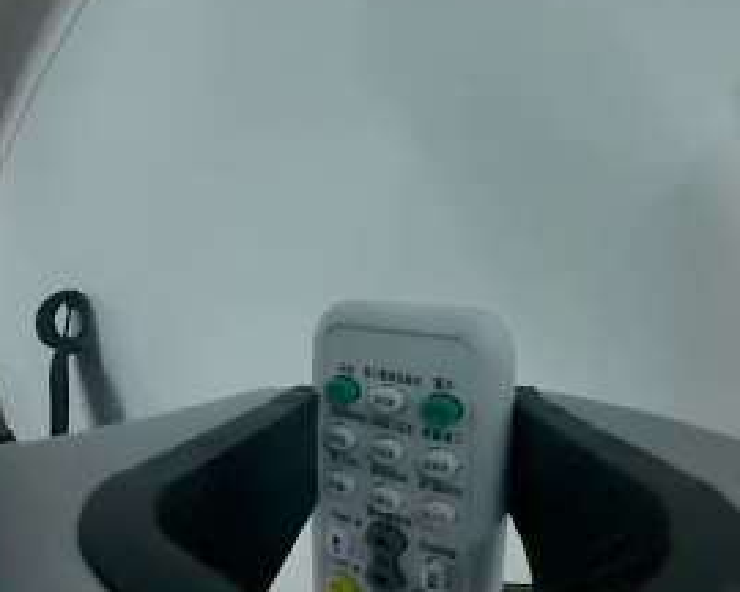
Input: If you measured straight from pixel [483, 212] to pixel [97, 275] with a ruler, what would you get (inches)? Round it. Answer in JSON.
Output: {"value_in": 45}
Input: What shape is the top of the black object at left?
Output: A round loop
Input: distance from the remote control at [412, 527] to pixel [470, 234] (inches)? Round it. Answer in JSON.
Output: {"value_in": 14}
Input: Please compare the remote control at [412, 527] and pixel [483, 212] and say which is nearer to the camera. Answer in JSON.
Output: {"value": "remote control at [412, 527]"}
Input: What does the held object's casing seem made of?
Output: Hard plastic
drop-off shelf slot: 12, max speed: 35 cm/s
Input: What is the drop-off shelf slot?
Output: 12
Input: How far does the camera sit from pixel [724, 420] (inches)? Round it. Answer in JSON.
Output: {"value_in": 12}
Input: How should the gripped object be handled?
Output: Hold it gently by its sides so that no buttons get pressed.
